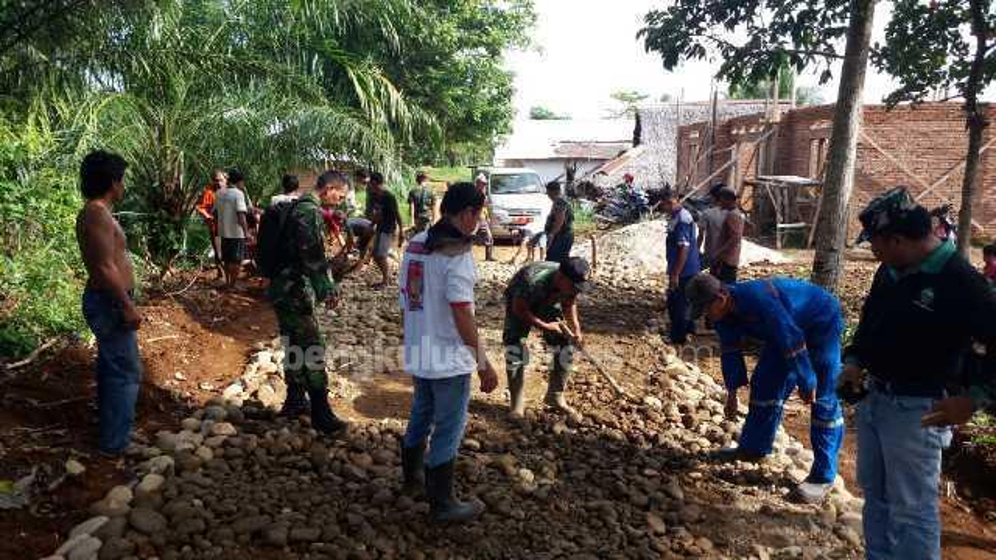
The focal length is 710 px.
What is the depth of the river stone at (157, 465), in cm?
348.0
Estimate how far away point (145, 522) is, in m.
3.010
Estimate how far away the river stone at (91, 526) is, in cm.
292.9
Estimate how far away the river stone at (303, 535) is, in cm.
306.1
